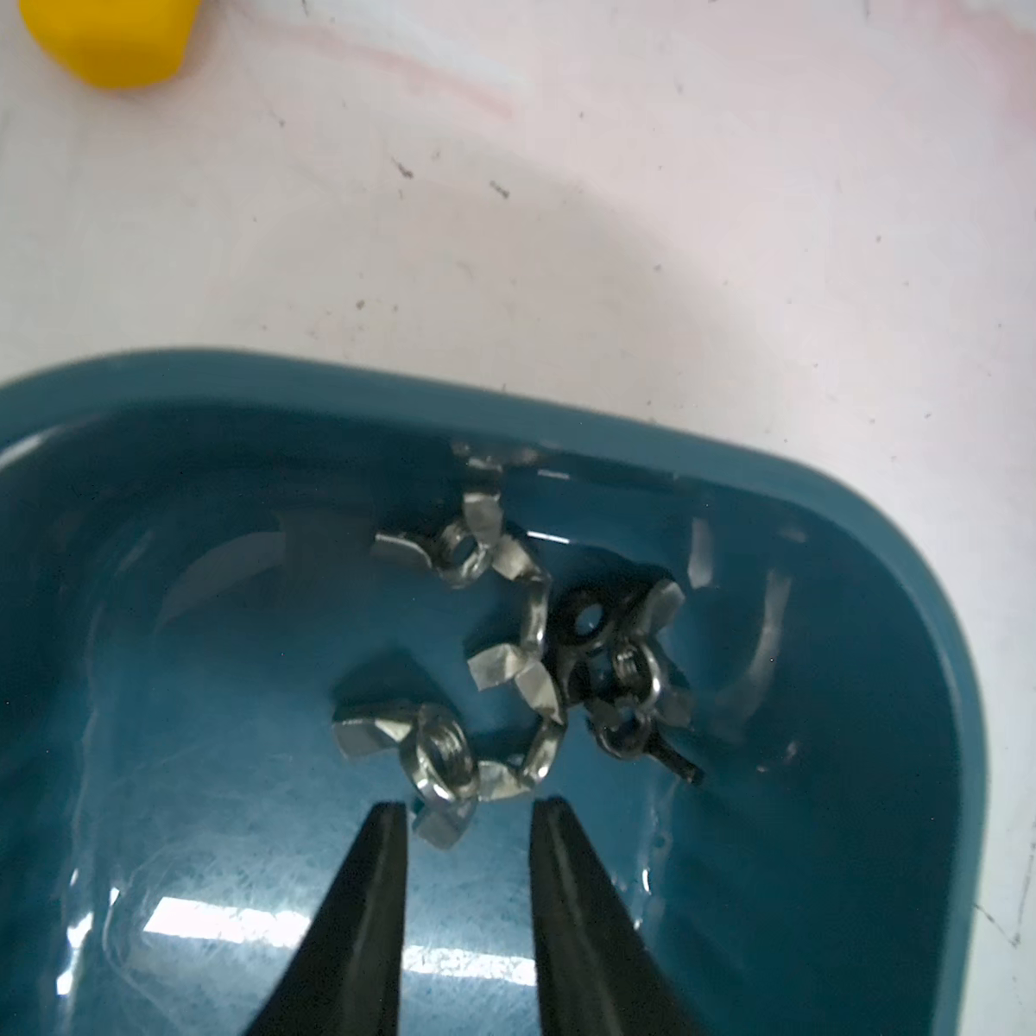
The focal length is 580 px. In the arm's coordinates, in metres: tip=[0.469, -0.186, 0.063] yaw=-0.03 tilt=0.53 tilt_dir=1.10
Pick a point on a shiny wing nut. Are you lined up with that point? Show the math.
Shiny wing nut: pixel (368, 728)
Going straight down, the gripper lands at: (429, 743)
Gap right in the picture ≈ -0.014 m
Gap up in the picture ≈ 0.004 m
Picture right, in the arm's axes = (cos(yaw), sin(yaw)) = (cos(-0.03), sin(-0.03)) = (1.000, -0.030)
Picture up, in the arm's axes = (-sin(yaw), cos(yaw)) = (0.030, 1.000)
Move = gap right × picture right + gap up × picture up = -0.014 × (1.000, -0.030) + 0.004 × (0.030, 1.000) = (-0.014, 0.004) m
Goal = tip + move = (0.469, -0.186) + (-0.014, 0.004) = (0.455, -0.182) m
Distance to move = √((-0.014)² + 0.004²) = 0.015 m
Lined up (within 0.02 m)? 0.015 < 0.02, so yes
